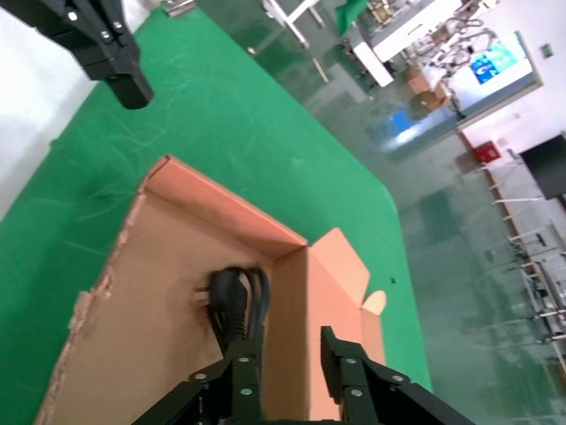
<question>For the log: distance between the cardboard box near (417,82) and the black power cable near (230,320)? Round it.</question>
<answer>~583cm.</answer>
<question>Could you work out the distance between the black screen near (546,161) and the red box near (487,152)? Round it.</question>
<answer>~85cm.</answer>
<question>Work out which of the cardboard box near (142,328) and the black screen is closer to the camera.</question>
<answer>The cardboard box.</answer>
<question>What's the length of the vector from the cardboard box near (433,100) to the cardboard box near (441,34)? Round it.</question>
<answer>~100cm.</answer>
